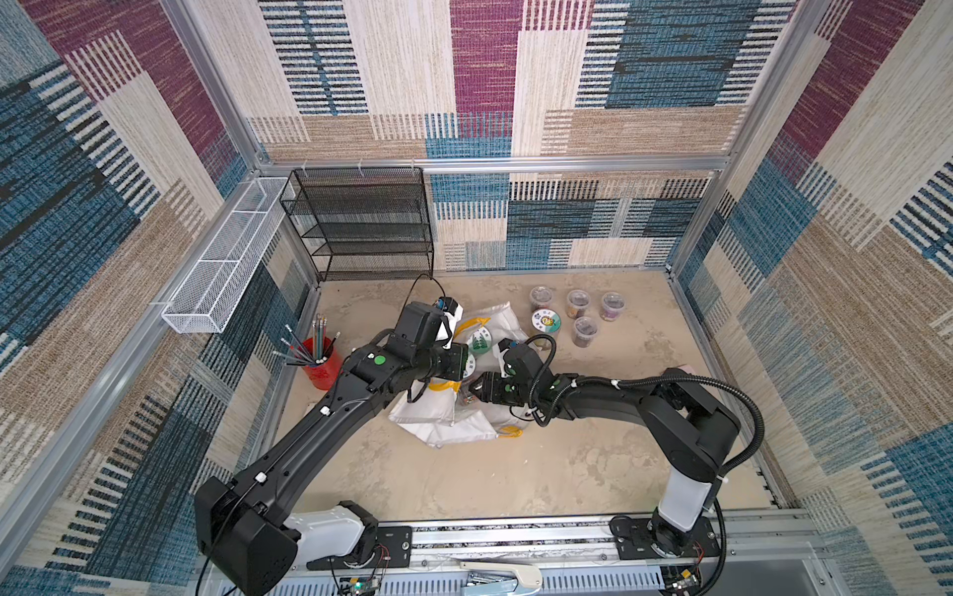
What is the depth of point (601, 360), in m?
1.034
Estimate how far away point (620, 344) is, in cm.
105.3
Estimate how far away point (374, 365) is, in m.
0.523
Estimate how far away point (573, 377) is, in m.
0.697
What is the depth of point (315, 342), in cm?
92.9
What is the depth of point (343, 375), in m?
0.509
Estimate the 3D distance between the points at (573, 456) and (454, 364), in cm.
40.2
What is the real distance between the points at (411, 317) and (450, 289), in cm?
64.6
